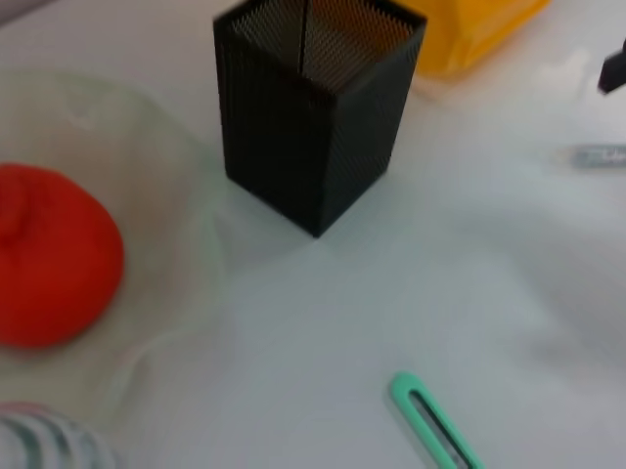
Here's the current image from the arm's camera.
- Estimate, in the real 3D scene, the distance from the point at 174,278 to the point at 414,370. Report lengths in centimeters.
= 12.7
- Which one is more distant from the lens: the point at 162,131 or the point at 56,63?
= point at 56,63
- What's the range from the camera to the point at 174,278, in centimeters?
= 29.9
